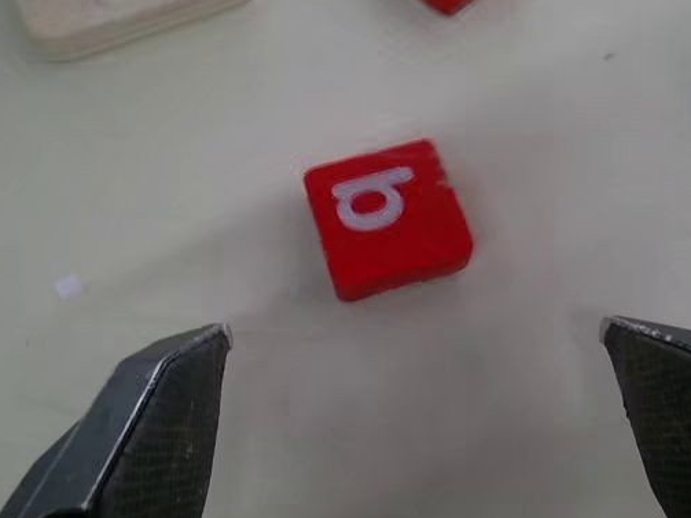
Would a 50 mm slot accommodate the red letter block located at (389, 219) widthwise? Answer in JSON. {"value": true}
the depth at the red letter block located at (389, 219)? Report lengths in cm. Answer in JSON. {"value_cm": 11.6}
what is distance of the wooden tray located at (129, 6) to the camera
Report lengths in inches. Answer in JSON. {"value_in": 5.7}
